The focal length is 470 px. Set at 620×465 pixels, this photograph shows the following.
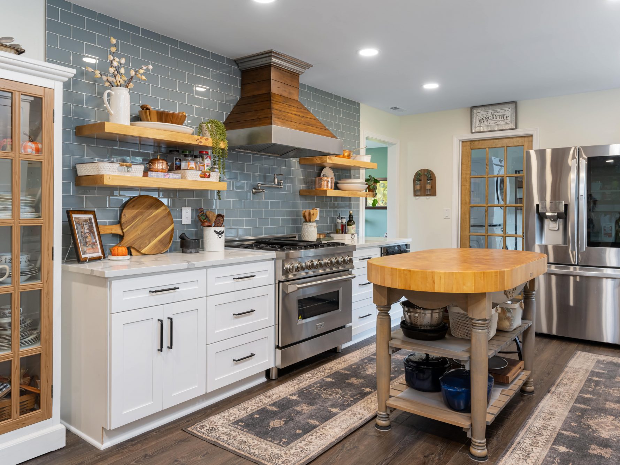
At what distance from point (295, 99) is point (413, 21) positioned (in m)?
1.22

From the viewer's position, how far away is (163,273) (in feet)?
8.25

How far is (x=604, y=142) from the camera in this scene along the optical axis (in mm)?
4747

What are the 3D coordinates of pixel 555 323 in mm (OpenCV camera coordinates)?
(2302, 852, 4466)

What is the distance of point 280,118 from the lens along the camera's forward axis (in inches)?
141

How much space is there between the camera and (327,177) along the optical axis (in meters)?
4.62

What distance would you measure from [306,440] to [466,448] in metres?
0.81

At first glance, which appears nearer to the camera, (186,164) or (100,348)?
(100,348)

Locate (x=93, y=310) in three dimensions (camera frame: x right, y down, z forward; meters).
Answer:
(-1.11, 0.40, 2.38)

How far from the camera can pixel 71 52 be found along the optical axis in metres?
2.74

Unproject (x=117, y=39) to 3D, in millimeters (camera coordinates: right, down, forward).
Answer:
(-1235, -1240, 2989)

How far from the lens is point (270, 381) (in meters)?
3.28

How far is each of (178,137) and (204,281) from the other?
37.0 inches

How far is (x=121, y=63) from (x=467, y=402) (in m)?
2.74

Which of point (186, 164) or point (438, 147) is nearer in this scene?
point (186, 164)

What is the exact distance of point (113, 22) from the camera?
296 cm

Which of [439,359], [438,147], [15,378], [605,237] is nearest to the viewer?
[15,378]

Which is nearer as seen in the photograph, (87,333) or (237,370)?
(87,333)

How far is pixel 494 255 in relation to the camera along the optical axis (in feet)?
9.67

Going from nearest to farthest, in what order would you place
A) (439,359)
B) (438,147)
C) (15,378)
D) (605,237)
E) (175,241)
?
1. (15,378)
2. (439,359)
3. (175,241)
4. (605,237)
5. (438,147)

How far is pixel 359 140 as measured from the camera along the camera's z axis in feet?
17.8

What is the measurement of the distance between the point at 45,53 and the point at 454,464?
3.05m

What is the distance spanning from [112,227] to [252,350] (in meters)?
1.20
